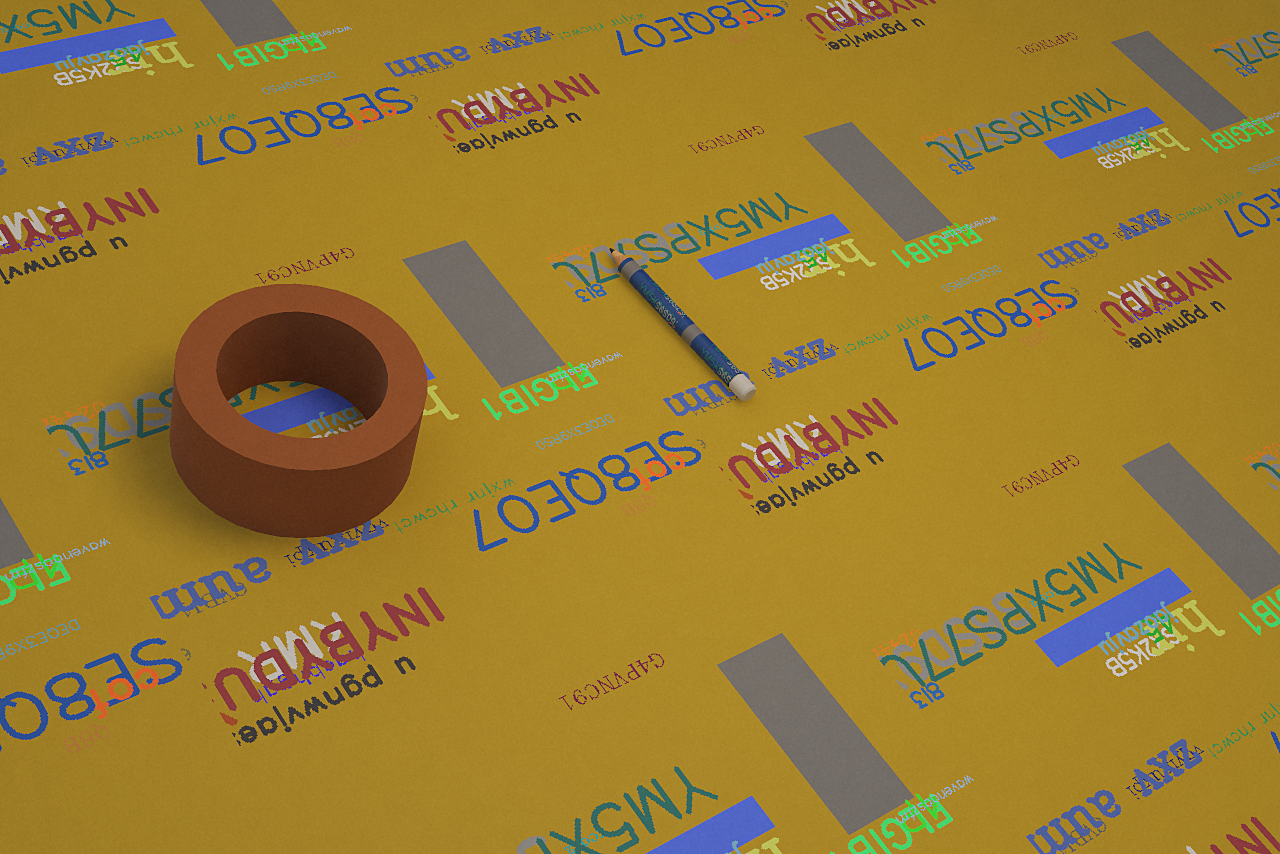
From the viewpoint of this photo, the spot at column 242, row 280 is 92 cm away.
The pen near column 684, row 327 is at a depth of 96 cm.
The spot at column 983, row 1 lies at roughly 125 cm from the camera.
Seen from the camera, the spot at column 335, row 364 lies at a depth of 87 cm.
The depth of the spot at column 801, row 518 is 90 cm.
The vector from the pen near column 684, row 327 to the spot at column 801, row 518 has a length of 12 cm.
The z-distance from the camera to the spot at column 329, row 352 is 87 cm.
